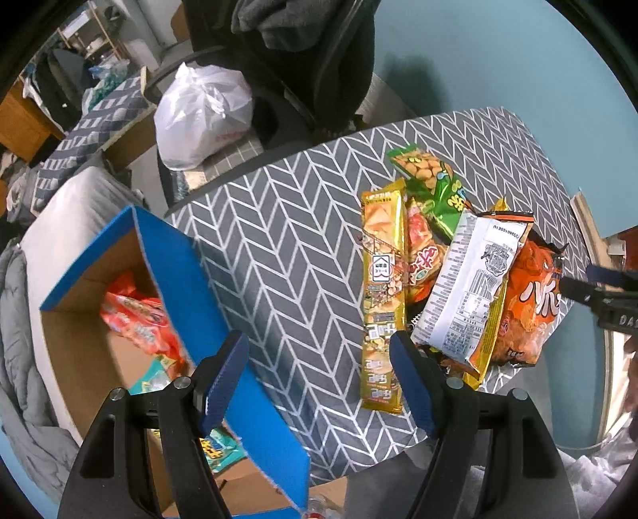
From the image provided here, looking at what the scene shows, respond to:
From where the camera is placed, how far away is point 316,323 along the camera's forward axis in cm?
25.1

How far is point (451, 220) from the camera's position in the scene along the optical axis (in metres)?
0.224

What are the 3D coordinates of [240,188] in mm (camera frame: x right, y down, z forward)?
(-95, -98, 279)

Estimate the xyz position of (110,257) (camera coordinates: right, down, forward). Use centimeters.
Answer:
(-21.5, -1.1, 18.6)

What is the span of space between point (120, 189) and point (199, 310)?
110.2 centimetres

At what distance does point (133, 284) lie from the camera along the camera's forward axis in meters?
0.224

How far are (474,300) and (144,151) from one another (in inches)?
67.09

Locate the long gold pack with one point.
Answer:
(381, 287)

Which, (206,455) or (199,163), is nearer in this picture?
(206,455)

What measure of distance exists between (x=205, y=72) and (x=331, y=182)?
18.69 inches

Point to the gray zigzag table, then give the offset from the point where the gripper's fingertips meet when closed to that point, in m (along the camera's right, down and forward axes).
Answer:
(278, 247), offset (-0.042, -0.058, 0.135)

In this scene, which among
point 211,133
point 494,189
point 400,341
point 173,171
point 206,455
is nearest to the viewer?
point 400,341

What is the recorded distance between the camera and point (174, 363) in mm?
224

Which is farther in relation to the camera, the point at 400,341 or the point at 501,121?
the point at 501,121

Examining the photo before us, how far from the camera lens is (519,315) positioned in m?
0.190

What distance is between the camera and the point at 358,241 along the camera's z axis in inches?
10.43

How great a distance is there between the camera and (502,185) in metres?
0.277

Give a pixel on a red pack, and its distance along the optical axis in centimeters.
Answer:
[136,319], 22.0 centimeters

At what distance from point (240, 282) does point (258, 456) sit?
0.179 m

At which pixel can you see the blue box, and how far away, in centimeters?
[190, 295], 19.6 centimeters

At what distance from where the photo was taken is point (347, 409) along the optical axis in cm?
23.3
